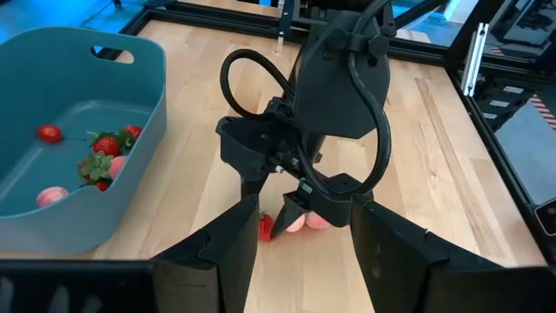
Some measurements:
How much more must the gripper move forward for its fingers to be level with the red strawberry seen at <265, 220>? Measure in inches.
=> 7.7
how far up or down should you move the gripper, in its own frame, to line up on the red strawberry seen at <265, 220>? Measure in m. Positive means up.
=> -0.128
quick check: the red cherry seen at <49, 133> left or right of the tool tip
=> left
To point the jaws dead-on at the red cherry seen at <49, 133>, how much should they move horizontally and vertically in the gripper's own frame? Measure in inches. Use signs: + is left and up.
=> [12.8, -1.6]
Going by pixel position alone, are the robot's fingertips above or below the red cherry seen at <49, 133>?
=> below
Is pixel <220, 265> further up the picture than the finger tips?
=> no
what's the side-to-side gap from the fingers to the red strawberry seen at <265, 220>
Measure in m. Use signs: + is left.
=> 0.029
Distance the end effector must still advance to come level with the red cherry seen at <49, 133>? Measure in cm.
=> 27.0
